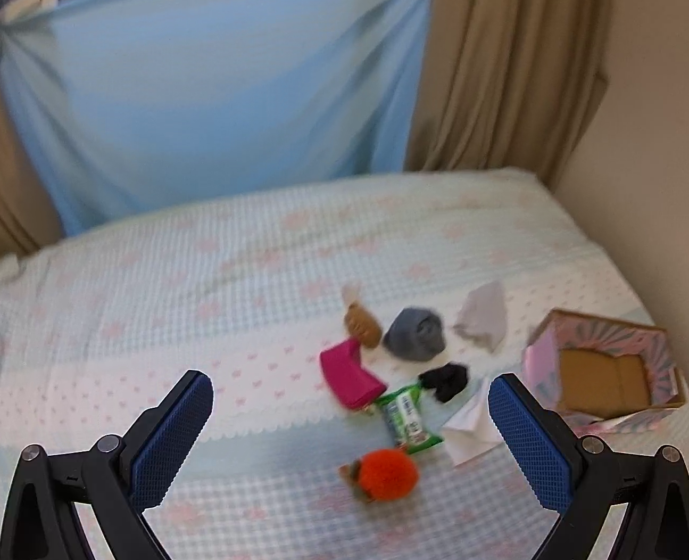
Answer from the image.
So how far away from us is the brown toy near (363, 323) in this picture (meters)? 0.504 m.
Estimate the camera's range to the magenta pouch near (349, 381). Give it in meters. The camera is 0.437 m from the magenta pouch near (349, 381).
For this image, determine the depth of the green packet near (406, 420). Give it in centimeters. Somewhere near 40.8 cm.
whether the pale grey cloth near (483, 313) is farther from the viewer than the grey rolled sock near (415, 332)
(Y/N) Y
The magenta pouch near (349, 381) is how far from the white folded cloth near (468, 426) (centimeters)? They're about 19.0 cm apart.
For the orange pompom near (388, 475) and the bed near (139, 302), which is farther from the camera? the bed
